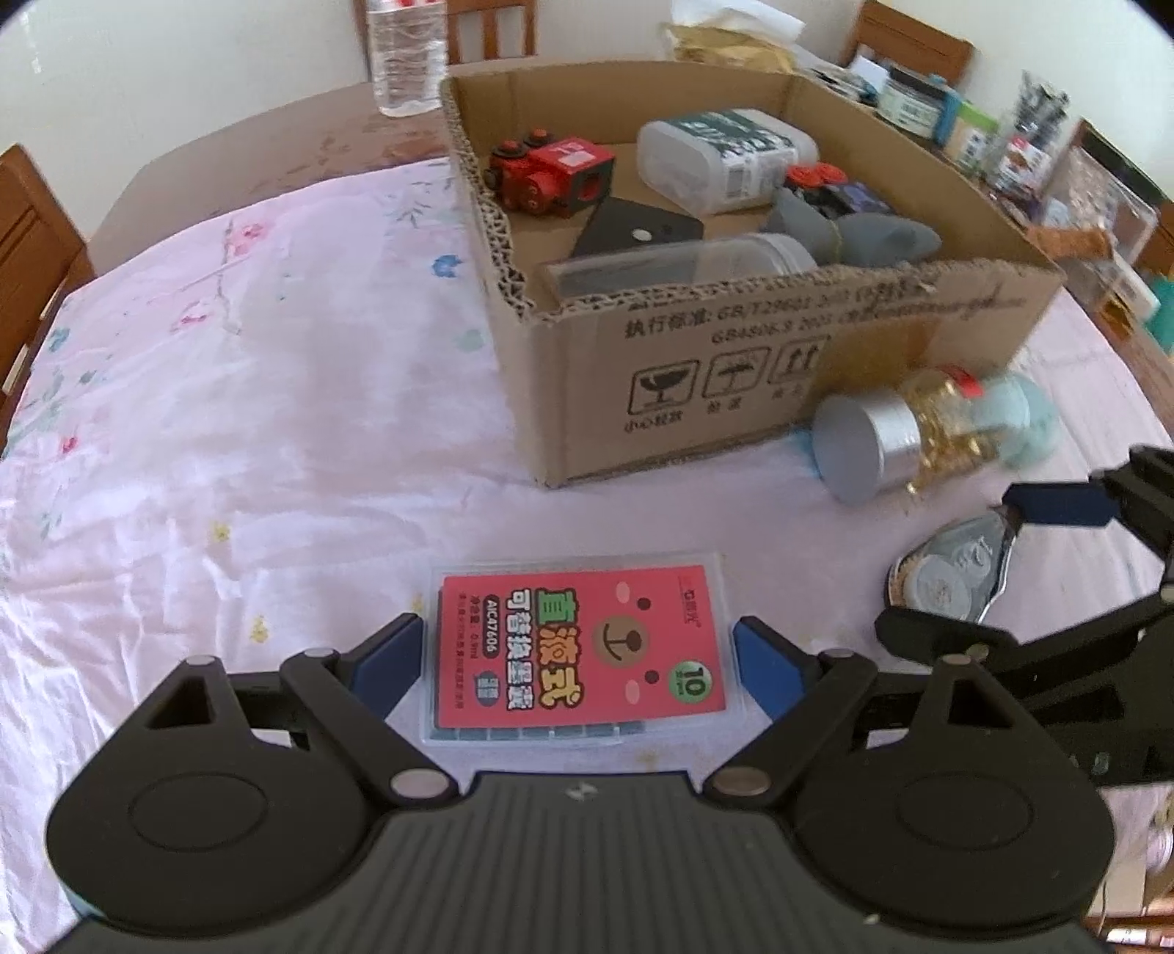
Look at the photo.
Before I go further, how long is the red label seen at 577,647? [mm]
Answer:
Roughly 75 millimeters
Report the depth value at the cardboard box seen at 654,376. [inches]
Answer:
Roughly 5.7 inches
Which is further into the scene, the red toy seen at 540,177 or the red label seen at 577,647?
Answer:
The red toy
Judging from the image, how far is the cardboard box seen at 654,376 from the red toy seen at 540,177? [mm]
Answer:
Roughly 147 millimeters
